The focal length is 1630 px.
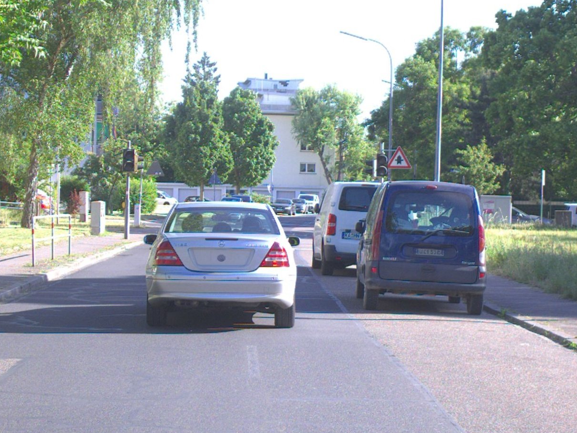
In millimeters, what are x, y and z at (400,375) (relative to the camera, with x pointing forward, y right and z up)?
(14009, 959, -1350)

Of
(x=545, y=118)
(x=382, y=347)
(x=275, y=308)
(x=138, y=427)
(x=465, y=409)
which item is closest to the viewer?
(x=138, y=427)

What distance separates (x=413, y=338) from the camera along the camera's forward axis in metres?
17.8

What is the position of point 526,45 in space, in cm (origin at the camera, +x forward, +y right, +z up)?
(6606, 959, 685)

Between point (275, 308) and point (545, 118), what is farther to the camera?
point (545, 118)

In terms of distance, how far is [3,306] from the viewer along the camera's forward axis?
21.5 m

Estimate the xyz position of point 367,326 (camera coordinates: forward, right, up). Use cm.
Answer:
(1917, 93, -128)

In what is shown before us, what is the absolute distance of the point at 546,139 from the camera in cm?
6640

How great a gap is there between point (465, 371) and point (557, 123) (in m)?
53.5

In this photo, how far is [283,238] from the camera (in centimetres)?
1725

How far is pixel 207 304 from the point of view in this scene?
57.0 ft

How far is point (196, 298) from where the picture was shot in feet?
56.2

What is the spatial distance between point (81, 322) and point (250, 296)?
265cm

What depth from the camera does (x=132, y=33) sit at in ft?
159

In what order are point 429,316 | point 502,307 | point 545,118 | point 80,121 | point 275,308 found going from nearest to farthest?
point 275,308, point 429,316, point 502,307, point 80,121, point 545,118

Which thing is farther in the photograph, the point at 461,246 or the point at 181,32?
the point at 181,32

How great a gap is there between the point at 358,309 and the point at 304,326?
13.4ft

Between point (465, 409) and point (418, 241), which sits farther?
point (418, 241)

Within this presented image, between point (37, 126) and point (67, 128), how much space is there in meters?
1.19

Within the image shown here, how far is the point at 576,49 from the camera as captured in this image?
64791 millimetres

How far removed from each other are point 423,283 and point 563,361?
585 cm

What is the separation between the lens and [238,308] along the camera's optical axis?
59.1 feet

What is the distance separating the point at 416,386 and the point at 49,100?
37.9 m
